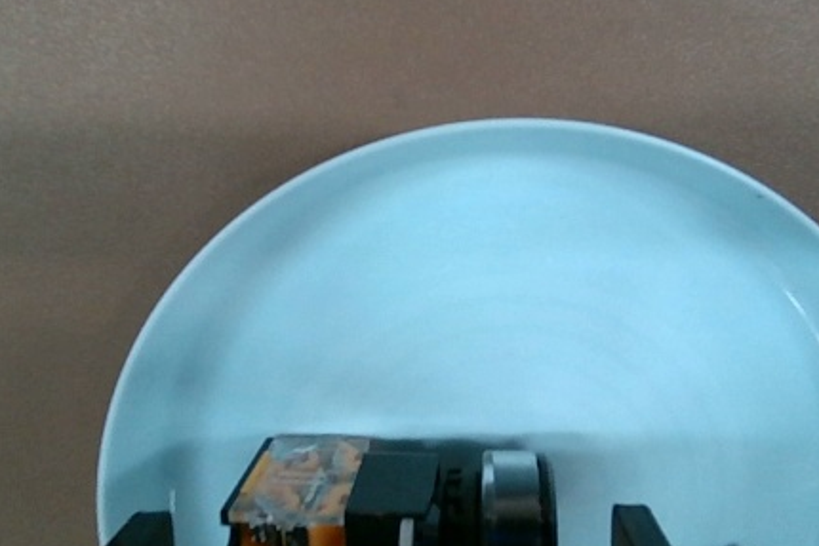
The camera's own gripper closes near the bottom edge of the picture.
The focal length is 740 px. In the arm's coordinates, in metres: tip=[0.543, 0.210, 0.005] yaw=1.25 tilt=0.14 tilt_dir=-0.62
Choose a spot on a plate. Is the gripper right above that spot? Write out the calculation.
Plate: pixel (587, 293)
Spot straight below the gripper: (397, 522)
Error right in the picture: about 0.043 m
Error up in the picture: about 0.048 m
Picture right, in the arm's axes = (cos(yaw), sin(yaw)) = (cos(1.25), sin(1.25)) = (0.315, 0.949)
Picture up, in the arm's axes = (-sin(yaw), cos(yaw)) = (-0.949, 0.315)
Move = error right * picture right + error up * picture up = 0.043 * (0.315, 0.949) + 0.048 * (-0.949, 0.315) = (-0.032, 0.056) m
New position = tip + move = (0.543, 0.210) + (-0.032, 0.056) = (0.511, 0.266) m
Distance to move = sqrt((-0.032)^2 + 0.056^2) = 0.064 m
Lined up (within 0.02 m)? 0.064 >= 0.02, so no
